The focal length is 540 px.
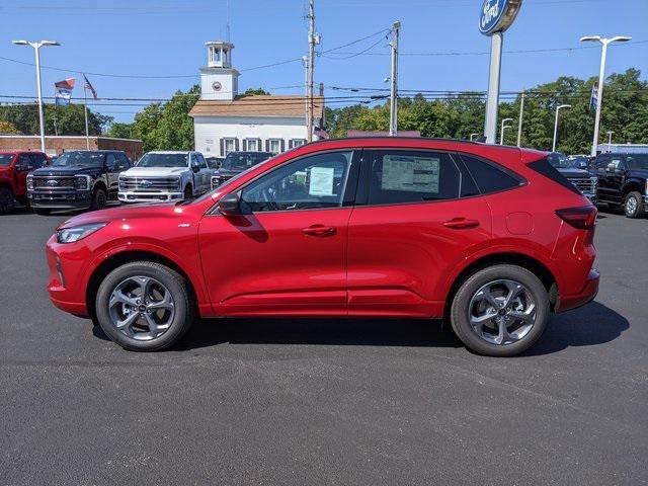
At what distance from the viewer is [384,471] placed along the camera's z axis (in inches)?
117

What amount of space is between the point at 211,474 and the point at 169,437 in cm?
50

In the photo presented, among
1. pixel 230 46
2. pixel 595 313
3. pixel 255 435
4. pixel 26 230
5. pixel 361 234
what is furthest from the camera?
pixel 230 46

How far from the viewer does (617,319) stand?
584cm

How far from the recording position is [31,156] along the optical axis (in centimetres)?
1703

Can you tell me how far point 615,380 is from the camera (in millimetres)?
4238

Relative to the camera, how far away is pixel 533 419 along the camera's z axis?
11.8 ft

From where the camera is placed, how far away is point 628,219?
1630cm

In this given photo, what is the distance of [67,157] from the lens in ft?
56.4

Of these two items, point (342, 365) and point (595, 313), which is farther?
point (595, 313)

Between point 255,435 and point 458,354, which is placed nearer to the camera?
point 255,435

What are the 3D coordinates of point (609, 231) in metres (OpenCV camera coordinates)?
(7.07, -0.29, 13.39)

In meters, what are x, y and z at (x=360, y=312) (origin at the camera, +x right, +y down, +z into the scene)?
(0.31, 0.59, 4.58)

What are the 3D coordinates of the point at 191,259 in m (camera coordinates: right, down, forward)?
(-1.10, 0.14, 4.49)

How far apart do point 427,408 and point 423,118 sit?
65323 millimetres

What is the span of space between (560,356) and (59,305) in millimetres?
4410

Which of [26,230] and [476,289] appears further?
[26,230]

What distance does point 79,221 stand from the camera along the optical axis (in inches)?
186

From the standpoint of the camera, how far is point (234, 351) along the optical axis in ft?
15.6

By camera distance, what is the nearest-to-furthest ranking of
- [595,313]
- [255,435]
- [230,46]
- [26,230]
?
[255,435] < [595,313] < [26,230] < [230,46]

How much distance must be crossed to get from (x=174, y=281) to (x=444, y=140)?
8.66 feet

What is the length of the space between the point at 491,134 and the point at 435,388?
8.66 metres

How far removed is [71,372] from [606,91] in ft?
294
